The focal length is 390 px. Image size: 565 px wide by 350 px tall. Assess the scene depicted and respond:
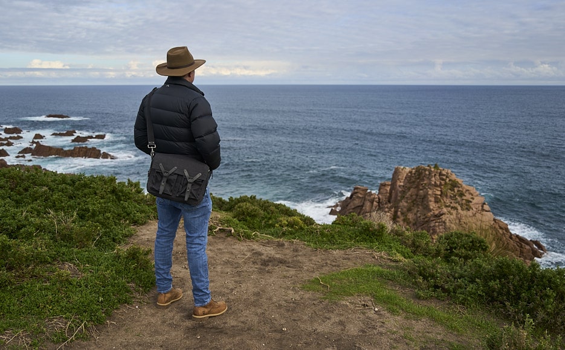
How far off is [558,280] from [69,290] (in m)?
6.32

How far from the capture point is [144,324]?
4625mm

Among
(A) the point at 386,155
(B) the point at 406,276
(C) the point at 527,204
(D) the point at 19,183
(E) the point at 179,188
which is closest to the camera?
(E) the point at 179,188

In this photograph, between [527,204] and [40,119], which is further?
[40,119]

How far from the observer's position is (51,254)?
5797 millimetres

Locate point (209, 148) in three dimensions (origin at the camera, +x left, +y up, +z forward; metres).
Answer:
(0.76, 0.27, 4.11)

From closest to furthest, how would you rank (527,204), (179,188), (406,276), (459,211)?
(179,188)
(406,276)
(459,211)
(527,204)

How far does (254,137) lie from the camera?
62719 millimetres

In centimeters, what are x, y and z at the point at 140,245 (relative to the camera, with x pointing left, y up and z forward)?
(262, -131, 725)

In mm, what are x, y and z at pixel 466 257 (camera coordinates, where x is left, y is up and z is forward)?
(-3772, -1688, 8055)

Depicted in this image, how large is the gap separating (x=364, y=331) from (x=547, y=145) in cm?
6096

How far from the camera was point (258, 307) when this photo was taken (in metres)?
5.15

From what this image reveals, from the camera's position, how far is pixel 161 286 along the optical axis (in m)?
4.98

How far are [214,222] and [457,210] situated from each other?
1887 cm

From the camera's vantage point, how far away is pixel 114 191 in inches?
358

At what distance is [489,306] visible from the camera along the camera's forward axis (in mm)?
5422

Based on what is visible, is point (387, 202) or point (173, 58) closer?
point (173, 58)

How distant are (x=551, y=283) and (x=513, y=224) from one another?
1038 inches

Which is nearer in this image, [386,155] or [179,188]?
[179,188]

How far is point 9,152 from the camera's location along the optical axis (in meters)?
43.3

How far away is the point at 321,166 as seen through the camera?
4362cm

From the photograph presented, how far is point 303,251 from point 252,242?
3.55ft

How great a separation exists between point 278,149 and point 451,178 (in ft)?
98.7
